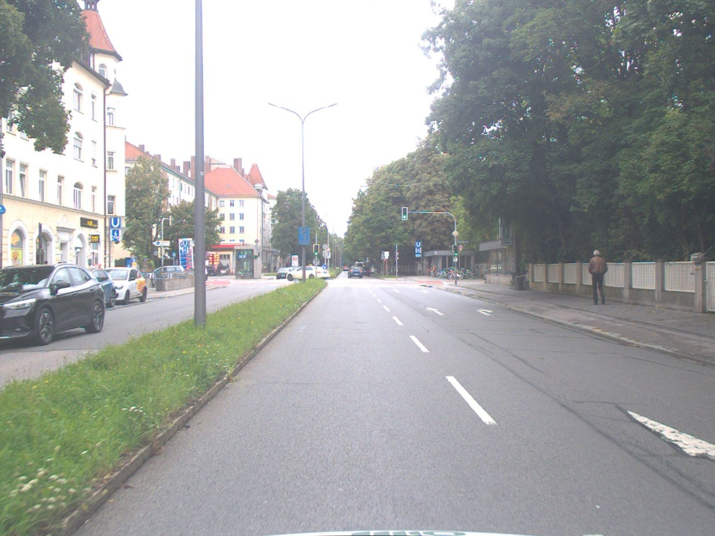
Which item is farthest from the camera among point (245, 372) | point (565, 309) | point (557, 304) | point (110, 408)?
point (557, 304)

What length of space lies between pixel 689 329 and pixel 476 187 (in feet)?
60.0

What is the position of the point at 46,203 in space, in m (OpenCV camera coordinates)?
(-20.47, -4.08, 47.86)

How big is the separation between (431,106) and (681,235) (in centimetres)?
1215

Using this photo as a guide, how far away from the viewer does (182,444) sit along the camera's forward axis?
20.1 ft

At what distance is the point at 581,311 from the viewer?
23631mm

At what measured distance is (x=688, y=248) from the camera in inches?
878

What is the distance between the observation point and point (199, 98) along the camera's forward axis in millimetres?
12497

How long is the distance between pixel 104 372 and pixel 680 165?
18238 mm

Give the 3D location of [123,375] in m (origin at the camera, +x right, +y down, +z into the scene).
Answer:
(-2.21, 0.97, 6.86)

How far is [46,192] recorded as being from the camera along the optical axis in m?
47.9

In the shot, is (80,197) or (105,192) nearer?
(80,197)

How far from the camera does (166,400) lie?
646 cm

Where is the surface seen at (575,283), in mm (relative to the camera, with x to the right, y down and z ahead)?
(10032, 670, 32970)

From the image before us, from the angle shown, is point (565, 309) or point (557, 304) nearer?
point (565, 309)

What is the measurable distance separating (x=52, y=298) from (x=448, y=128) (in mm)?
21556

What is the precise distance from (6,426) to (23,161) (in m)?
43.9

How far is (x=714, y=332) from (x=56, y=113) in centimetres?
2079

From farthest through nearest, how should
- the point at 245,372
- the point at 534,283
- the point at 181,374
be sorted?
1. the point at 534,283
2. the point at 245,372
3. the point at 181,374

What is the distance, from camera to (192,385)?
25.0ft

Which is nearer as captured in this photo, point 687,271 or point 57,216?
point 687,271

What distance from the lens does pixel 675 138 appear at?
2058 centimetres

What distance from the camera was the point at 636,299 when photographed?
84.7 ft
